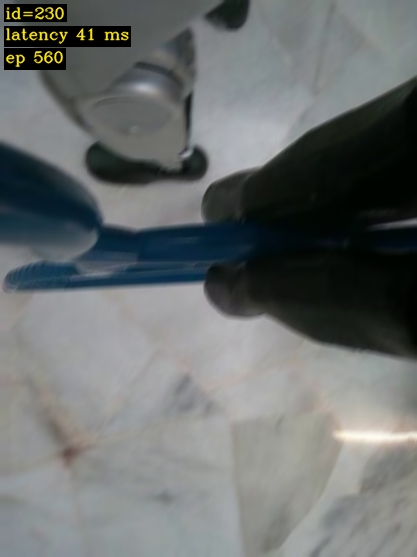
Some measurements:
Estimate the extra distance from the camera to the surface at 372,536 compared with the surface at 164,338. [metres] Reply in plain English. Around 0.176 metres, I think.
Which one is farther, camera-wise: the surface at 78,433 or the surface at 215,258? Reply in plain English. Looks like the surface at 78,433.
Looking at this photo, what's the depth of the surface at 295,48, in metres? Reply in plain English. 0.602 metres from the camera.
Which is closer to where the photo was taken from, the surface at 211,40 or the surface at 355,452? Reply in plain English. The surface at 211,40.
